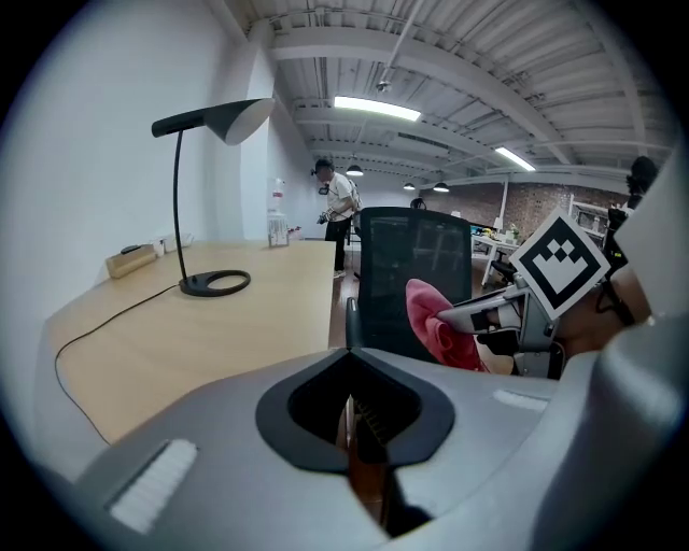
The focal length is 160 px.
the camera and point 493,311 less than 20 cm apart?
Yes.
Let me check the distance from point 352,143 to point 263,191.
385.7 cm.
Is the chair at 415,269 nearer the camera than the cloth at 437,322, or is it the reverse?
The cloth.
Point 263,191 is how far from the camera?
142.9 cm.
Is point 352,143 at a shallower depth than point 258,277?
No.
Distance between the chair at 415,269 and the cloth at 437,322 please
43.5 cm.
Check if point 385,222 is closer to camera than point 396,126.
Yes.
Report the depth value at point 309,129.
318.9 cm.
